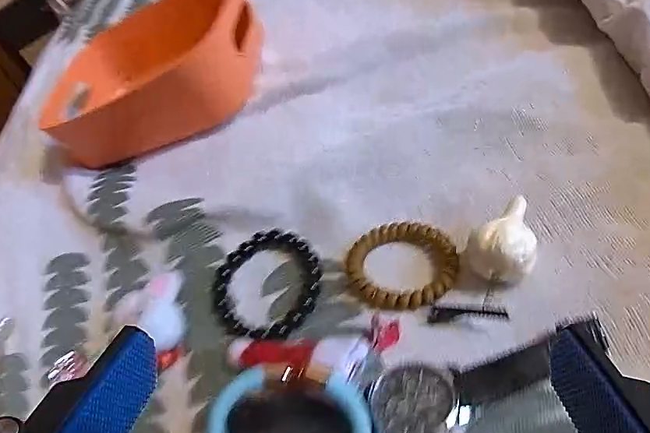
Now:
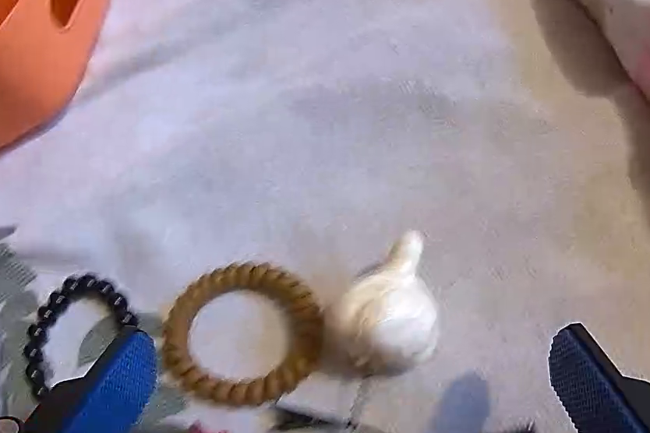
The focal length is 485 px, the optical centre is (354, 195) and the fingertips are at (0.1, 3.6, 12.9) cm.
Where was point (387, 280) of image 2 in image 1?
[507, 219]
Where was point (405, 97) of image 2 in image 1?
[507, 119]
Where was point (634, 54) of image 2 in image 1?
out of view
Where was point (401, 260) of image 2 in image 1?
[515, 209]
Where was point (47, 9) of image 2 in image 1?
[230, 38]
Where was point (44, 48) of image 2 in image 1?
[225, 68]
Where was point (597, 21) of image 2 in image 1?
[637, 74]
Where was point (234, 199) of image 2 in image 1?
[391, 180]
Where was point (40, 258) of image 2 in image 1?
[231, 218]
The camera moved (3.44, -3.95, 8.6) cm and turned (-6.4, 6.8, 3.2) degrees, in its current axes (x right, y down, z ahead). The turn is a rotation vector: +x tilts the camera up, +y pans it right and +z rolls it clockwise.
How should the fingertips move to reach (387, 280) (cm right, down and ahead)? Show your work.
In image 1: (507, 219)
Lens distortion: small
With the camera's turn undone = (507, 219) rotated by (6.4, -6.8, -3.2) degrees = (445, 158)
Parallax in y = 158 − 280 = -122 px
Pixels from centre = 158 − 195 = -37 px
Depth = (focal length × move down − pixels from centre × move ahead) ÷ parallax = (485 × (-3.95) − (-37) × 8.6) ÷ (-122) = (-1915.75 − (-318.2)) ÷ (-122) = -1597.55 ÷ (-122) = 13.1 cm
Right of the camera = (x − centre x) × depth ÷ focal length = (387 − 354) × 13.1 ÷ 485 = 0.9 cm
Down from the camera = (y − centre y) × depth ÷ focal length = (280 − 195) × 13.1 ÷ 485 = 2.3 cm
Offset = (right, down, depth) − fingertips = (0.9, 2.3, 13.1) − (0.1, 3.6, 12.9) = (0.8, -1.3, 0.2) cm
Is that point where the fingertips would close? maybe
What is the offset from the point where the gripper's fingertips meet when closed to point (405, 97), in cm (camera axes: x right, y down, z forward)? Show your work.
In image 1: (507, 119)
Lens distortion: too large to triangulate
Estimated depth ≈ 18.4 cm
Right of the camera = (x − centre x) × depth ÷ focal length = (405 − 354) × 18.4 ÷ 485 = 1.9 cm
Down from the camera = (y − centre y) × depth ÷ focal length = (97 − 195) × 18.4 ÷ 485 = -3.7 cm
Offset = (right, down, depth) − fingertips = (1.9, -3.7, 18.4) − (0.1, 3.6, 12.9) = (1.8, -7.3, 5.5) cm
Is that point where the fingertips would close? no
